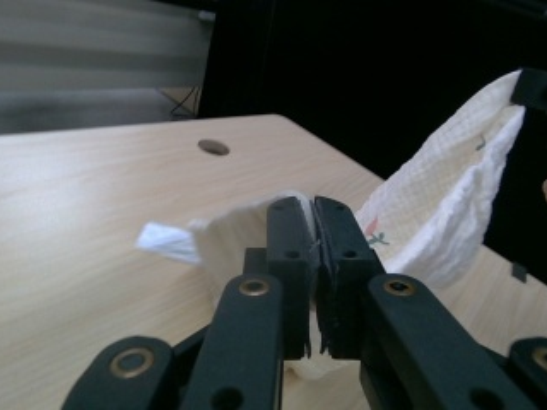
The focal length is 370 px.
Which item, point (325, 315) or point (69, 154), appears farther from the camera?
point (69, 154)

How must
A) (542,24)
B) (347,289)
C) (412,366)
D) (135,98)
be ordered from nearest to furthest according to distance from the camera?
(412,366)
(347,289)
(542,24)
(135,98)

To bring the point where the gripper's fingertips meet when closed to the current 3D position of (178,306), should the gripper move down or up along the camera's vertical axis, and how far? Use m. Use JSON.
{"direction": "down", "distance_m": 0.077}

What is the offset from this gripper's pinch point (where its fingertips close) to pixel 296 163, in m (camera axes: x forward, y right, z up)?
(0.496, 0.029, 0.076)

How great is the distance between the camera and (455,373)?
0.05 metres

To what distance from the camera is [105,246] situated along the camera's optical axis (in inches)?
13.17

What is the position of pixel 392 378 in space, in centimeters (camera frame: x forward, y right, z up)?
(6.7, 2.2, -3.1)

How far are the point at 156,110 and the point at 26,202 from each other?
1.84 m

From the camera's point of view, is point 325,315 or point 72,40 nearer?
point 325,315

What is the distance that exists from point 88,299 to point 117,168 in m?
0.20

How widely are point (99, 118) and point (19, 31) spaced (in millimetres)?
567

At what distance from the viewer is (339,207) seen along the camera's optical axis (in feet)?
0.36

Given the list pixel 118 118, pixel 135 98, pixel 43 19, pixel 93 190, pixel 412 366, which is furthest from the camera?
pixel 135 98

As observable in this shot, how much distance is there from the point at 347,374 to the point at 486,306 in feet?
0.80

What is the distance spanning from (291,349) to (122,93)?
2257 mm

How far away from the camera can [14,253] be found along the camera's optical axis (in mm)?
298

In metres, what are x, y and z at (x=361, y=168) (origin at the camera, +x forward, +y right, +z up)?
(0.678, 0.160, 0.067)

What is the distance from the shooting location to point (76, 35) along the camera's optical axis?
138.2 centimetres

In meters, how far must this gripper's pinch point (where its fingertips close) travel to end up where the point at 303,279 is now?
0.04

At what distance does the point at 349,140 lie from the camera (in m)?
1.32

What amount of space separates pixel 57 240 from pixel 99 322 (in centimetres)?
9.7

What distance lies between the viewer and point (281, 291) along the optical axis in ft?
0.23

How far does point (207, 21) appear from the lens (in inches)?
70.02

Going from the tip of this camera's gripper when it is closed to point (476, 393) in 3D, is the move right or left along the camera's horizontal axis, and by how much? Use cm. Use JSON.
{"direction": "right", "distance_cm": 1.7}

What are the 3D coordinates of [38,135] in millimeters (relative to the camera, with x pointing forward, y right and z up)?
(440, -282, 83)

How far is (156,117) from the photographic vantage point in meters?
2.00

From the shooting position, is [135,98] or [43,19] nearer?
[43,19]
